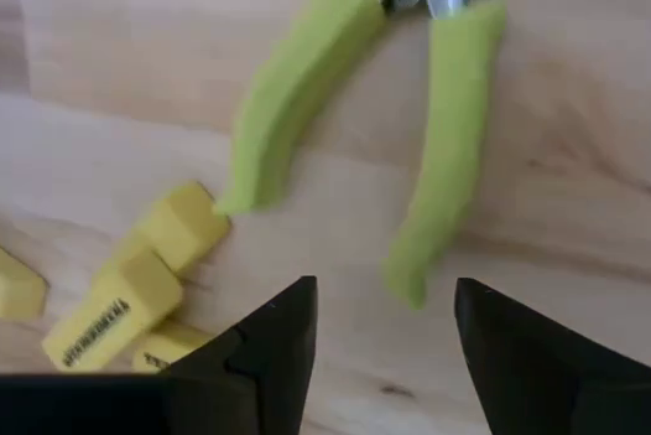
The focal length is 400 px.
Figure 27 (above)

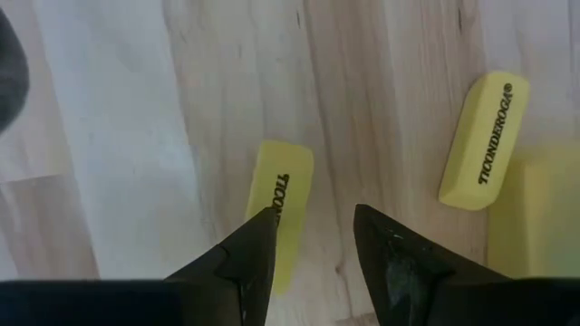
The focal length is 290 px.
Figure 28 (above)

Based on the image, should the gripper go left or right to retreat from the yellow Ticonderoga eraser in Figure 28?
left
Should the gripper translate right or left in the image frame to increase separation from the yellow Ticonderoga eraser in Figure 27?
right
